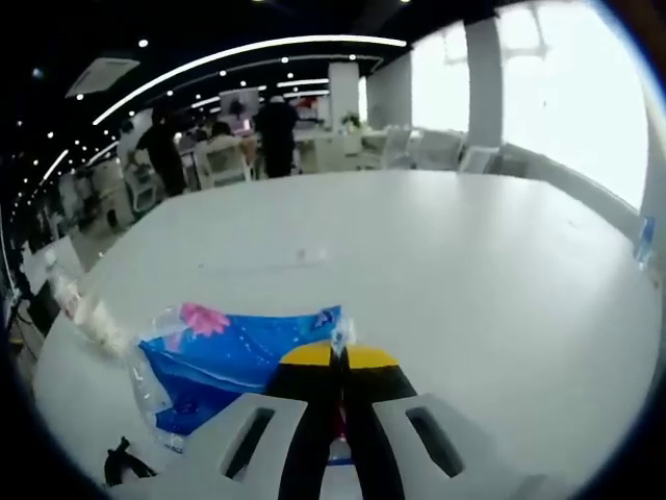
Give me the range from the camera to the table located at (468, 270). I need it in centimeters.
31.7 centimeters
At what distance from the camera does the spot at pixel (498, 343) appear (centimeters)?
19.6 centimeters
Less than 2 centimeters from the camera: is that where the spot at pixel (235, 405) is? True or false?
false
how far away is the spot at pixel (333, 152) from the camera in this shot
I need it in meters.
2.765 meters
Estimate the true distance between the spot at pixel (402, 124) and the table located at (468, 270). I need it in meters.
4.635 meters
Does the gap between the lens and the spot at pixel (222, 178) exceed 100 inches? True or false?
false
